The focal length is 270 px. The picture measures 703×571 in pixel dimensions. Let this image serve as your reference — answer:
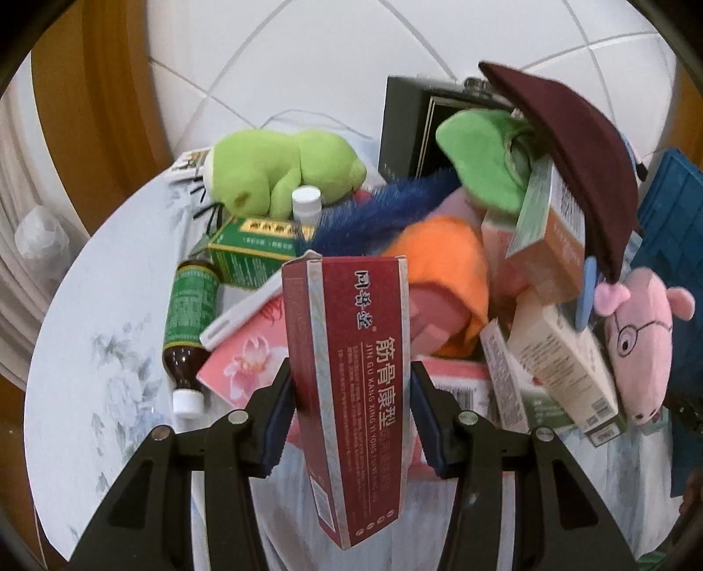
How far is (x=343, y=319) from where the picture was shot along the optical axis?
0.283ft

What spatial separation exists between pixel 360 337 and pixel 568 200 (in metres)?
0.179

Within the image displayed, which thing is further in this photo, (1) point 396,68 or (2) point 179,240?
(1) point 396,68

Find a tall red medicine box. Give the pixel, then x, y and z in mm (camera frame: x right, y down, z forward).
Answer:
(352,378), at (1, 27, 87)

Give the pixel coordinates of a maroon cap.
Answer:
(571,145)

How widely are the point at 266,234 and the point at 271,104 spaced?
448 millimetres

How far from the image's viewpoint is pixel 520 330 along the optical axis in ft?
0.492

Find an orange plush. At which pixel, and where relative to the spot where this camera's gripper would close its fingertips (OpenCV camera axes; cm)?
[444, 264], offset (6.3, -5.6, 4.3)

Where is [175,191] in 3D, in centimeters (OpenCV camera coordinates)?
(-32.9, -19.7, 40.4)

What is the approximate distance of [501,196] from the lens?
0.176 m

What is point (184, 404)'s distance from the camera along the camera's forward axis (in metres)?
0.167

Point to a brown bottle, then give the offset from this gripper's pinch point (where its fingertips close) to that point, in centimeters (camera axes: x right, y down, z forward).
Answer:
(189,316), offset (-13.6, -1.7, 6.9)

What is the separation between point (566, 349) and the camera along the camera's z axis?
0.124 meters

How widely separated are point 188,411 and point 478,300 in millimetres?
225

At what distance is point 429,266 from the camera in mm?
175

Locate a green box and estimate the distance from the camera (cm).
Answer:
(255, 251), 23.7 cm

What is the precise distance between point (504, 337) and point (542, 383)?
1.77 inches

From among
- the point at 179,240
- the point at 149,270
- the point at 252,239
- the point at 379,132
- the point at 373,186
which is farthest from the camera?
the point at 379,132

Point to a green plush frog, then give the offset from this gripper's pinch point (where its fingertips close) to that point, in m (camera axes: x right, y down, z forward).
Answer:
(281, 171), offset (-0.079, -0.178, 0.151)

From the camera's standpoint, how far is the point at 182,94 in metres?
0.422

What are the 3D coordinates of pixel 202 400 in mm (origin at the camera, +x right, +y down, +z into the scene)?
(-117, 82, 179)

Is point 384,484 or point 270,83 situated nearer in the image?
point 384,484

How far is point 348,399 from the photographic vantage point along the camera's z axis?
8.7 cm
